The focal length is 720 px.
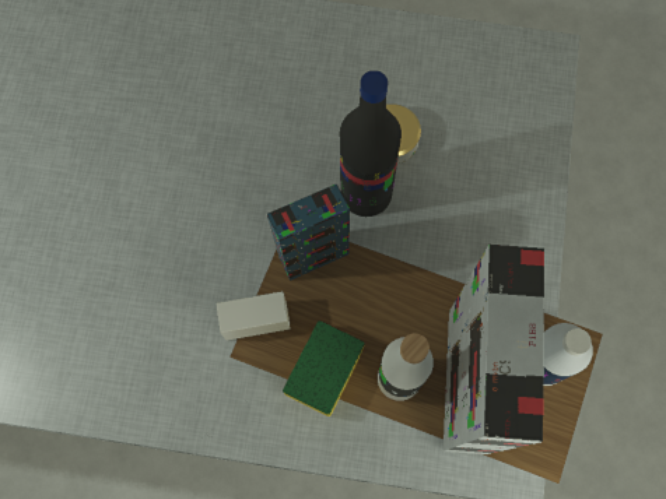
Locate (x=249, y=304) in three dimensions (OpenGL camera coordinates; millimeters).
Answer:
(-110, -73, -959)

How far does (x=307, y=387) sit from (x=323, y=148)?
36.5 cm

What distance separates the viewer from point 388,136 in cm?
85.7

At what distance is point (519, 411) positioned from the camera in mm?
672

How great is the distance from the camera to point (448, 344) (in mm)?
982

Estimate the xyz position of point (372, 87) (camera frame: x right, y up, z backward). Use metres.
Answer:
(0.043, 0.173, -0.777)

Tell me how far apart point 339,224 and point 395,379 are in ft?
0.673

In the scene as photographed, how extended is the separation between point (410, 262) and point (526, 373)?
1.210 feet

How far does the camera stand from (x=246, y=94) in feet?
3.672

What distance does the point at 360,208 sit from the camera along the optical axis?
1.026 metres

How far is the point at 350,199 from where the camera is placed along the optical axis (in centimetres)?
101.1

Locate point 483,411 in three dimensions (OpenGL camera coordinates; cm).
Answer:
(14.4, -15.5, -67.9)

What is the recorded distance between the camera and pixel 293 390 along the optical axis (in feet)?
3.077

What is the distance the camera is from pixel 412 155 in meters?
1.077

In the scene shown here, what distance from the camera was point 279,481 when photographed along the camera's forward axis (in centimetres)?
177.9
